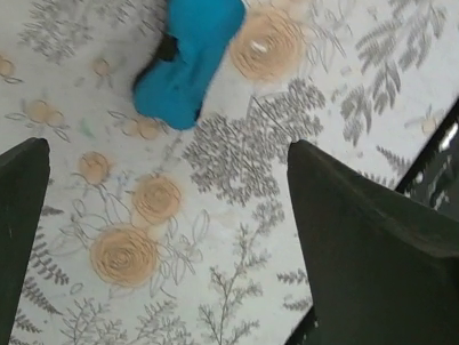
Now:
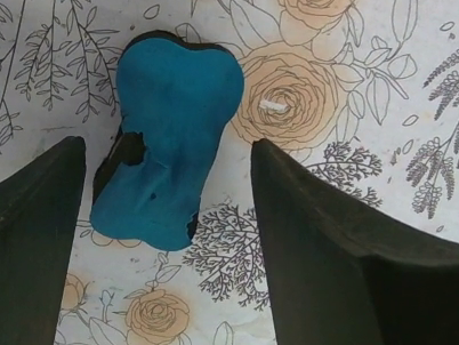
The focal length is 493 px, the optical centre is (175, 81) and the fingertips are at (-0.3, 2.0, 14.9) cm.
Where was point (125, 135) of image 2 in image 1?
[167, 38]
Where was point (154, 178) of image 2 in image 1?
[180, 73]
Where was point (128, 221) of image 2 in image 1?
[157, 101]
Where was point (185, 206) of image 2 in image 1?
[196, 97]
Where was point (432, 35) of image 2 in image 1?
[362, 15]
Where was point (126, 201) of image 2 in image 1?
[159, 87]
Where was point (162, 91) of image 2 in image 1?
[195, 15]
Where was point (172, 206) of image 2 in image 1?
[188, 95]
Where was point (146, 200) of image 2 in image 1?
[171, 89]
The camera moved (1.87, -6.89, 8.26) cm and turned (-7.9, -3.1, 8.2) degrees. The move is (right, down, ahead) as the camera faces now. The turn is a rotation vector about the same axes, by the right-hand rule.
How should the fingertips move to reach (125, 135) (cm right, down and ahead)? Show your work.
Same point in image 1: (167, 38)
Lens distortion: small
With the camera's turn undone = (167, 38) rotated by (7.9, 3.1, -8.2) degrees = (183, -32)
Shift in y = -32 - 135 = -167 px
Pixels from centre = -32 - 81 = -113 px
Depth = (focal length · move down - pixels from centre · move ahead) / shift = (493 · (-6.89) - (-113) · 8.26) / (-167) = (-3396.77 - (-933.38)) / (-167) = -2463.39 / (-167) = 14.8 cm
Right of the camera = (x - centre x) · depth / focal length = (125 - 175) · 14.8 / 493 = -1.5 cm
Down from the camera = (y - centre y) · depth / focal length = (135 - 81) · 14.8 / 493 = 1.6 cm
From the fingertips = (right, down, depth) - fingertips = (-1.5, 1.6, 14.8) - (-0.3, 2.0, 14.9) = (-1.2, -0.4, -0.1) cm
Is that point where the fingertips would close? yes
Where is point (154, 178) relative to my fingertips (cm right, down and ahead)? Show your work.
Same point in image 1: (180, 73)
Lens distortion: small
With the camera's turn undone = (180, 73) rotated by (7.9, 3.1, -8.2) degrees = (201, 2)
Shift in y = 2 - 178 = -176 px
Pixels from centre = 2 - 81 = -79 px
Depth = (focal length · move down - pixels from centre · move ahead) / shift = (493 · (-6.89) - (-79) · 8.26) / (-176) = (-3396.77 - (-652.54)) / (-176) = -2744.23 / (-176) = 15.6 cm
Right of the camera = (x - centre x) · depth / focal length = (154 - 175) · 15.6 / 493 = -0.7 cm
Down from the camera = (y - centre y) · depth / focal length = (178 - 81) · 15.6 / 493 = 3.1 cm
From the fingertips = (right, down, depth) - fingertips = (-0.7, 3.1, 15.6) - (-0.3, 2.0, 14.9) = (-0.4, 1.1, 0.7) cm
Is that point where the fingertips would close? maybe
